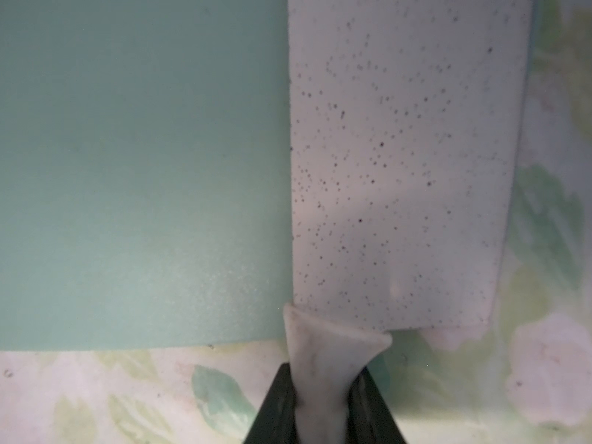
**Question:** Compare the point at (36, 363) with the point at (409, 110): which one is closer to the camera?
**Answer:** the point at (409, 110)

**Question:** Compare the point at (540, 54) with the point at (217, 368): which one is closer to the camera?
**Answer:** the point at (540, 54)

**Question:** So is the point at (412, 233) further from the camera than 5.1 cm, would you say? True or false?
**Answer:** true

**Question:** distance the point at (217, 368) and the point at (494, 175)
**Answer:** 11.6 cm

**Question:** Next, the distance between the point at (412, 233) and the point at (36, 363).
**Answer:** 15.8 cm

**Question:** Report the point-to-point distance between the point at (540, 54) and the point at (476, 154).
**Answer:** 3.3 cm

